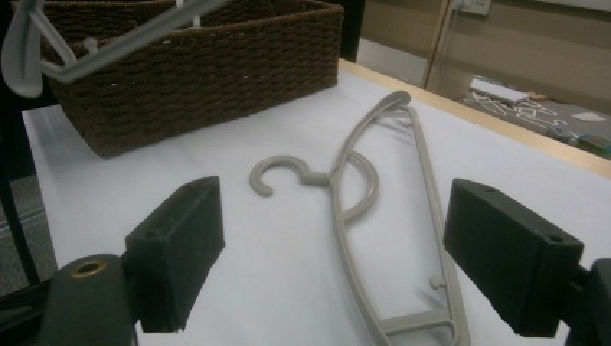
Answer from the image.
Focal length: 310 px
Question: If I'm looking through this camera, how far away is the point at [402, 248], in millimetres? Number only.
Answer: 268

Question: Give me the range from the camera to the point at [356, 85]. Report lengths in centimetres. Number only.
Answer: 54.6

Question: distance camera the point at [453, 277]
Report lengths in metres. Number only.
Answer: 0.225

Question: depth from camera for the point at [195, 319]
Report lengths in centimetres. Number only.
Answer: 21.4

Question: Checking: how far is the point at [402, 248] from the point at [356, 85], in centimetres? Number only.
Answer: 35.4

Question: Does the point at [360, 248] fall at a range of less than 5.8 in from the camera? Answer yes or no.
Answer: no

